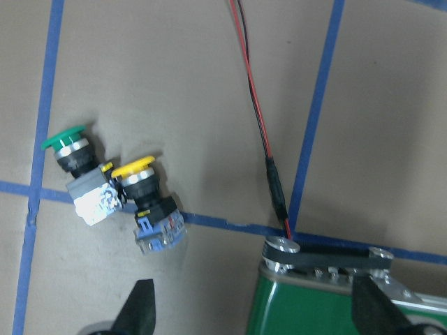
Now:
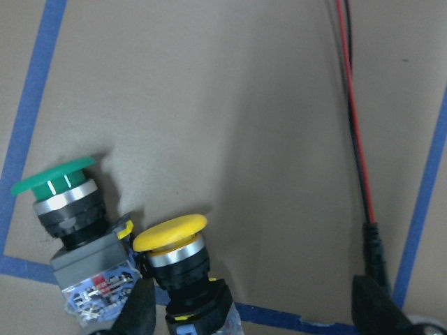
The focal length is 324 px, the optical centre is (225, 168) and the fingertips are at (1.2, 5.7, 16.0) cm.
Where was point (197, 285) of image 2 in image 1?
[149, 195]
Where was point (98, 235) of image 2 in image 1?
[90, 169]
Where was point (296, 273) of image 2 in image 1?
[221, 192]
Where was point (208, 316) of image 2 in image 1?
[155, 212]
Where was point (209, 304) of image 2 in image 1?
[156, 206]
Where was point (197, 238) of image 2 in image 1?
[148, 168]
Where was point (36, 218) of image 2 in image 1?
[56, 162]
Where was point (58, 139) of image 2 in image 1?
[64, 115]
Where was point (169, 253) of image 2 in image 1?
[131, 177]
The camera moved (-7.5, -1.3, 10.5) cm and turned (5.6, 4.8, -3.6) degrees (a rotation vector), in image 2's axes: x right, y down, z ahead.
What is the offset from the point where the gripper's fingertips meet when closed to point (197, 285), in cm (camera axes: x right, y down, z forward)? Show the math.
Same point in image 1: (149, 195)
Lens distortion: small
Corrected for the turn = (149, 195) rotated by (-5.6, -4.8, 3.6) degrees = (116, 222)
Parallax in x = 116 - 197 = -81 px
Pixels from centre = 116 - 225 = -109 px
Depth = (focal length * move right - pixels from centre * move ahead) / parallax = (324 * (-7.5) - (-109) * 10.5) / (-81) = (-2430 - (-1144.5)) / (-81) = -1285.5 / (-81) = 15.9 cm
Right of the camera = (x - centre x) * depth / focal length = (197 - 225) * 15.9 / 324 = -1.4 cm
Down from the camera = (y - centre y) * depth / focal length = (285 - 168) * 15.9 / 324 = 5.7 cm
Offset = (right, down, depth) - fingertips = (-1.4, 5.7, 15.9) - (1.2, 5.7, 16.0) = (-2.6, 0.0, -0.1) cm
Between the fingers? maybe
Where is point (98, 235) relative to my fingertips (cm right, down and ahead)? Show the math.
Same point in image 1: (90, 169)
Lens distortion: small
Corrected for the turn = (90, 169) rotated by (-5.6, -4.8, 3.6) degrees = (56, 192)
Parallax in y = 192 - 235 = -43 px
Pixels from centre = 192 - 168 = 24 px
Depth = (focal length * move down - pixels from centre * move ahead) / parallax = (324 * (-1.3) - 24 * 10.5) / (-43) = (-421.2 - 252) / (-43) = -673.2 / (-43) = 15.7 cm
Right of the camera = (x - centre x) * depth / focal length = (98 - 225) * 15.7 / 324 = -6.2 cm
Down from the camera = (y - centre y) * depth / focal length = (235 - 168) * 15.7 / 324 = 3.2 cm
Offset = (right, down, depth) - fingertips = (-6.2, 3.2, 15.7) - (1.2, 5.7, 16.0) = (-7.4, -2.5, -0.3) cm
Between the fingers? no
